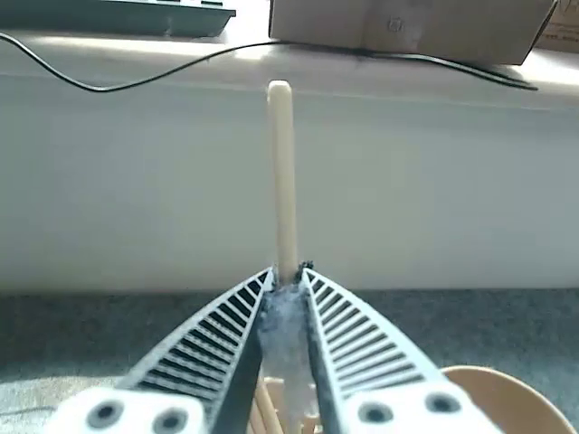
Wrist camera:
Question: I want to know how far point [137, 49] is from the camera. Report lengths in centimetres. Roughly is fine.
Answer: About 26 centimetres from the camera.

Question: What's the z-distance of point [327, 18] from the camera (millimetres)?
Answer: I'd say 274 millimetres.

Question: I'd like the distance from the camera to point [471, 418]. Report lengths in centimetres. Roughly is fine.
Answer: Point [471, 418] sits about 7 centimetres away.

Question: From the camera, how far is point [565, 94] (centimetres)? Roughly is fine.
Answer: 32 centimetres, roughly.

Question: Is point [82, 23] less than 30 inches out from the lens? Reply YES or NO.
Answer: YES

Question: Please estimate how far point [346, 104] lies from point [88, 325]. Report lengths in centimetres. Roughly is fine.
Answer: Close to 32 centimetres.

